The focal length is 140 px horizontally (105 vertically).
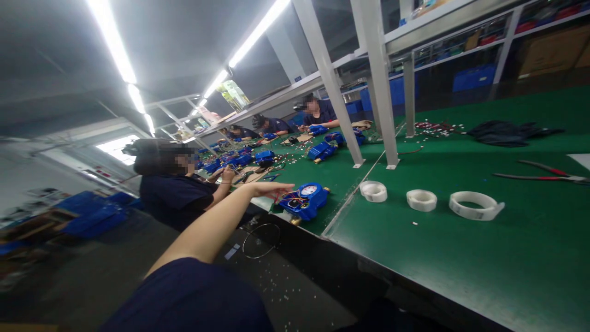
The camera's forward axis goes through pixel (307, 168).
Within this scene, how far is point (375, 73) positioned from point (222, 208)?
578 millimetres

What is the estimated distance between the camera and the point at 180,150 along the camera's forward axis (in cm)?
83.2

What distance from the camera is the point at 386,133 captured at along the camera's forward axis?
18.85 inches

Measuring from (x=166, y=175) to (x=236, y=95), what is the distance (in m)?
0.702

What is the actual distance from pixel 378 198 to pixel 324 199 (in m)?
0.163

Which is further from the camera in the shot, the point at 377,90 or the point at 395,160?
the point at 395,160

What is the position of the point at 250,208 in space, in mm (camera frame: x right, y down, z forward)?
(-441, 407, 1106)

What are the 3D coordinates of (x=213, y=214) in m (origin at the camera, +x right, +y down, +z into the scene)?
(-0.196, 0.127, 0.297)

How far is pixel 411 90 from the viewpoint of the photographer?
23.52 inches

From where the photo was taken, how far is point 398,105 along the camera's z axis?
83.6 centimetres

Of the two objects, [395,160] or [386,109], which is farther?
[395,160]

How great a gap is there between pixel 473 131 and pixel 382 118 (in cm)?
47.1

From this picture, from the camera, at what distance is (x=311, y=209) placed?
1.350 ft

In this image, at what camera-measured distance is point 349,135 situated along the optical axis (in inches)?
21.78

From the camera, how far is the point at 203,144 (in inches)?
102.73

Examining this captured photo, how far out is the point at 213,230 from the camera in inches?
10.59

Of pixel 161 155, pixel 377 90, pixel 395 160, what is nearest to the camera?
pixel 377 90

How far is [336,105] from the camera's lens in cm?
48.3

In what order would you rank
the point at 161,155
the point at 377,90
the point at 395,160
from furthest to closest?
the point at 161,155
the point at 395,160
the point at 377,90

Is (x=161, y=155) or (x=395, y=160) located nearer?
(x=395, y=160)

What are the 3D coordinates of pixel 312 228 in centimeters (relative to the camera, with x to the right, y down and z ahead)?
(1.4, 23.8, 42.9)

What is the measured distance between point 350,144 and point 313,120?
46.61 inches

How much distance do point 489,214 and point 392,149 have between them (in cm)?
32.1
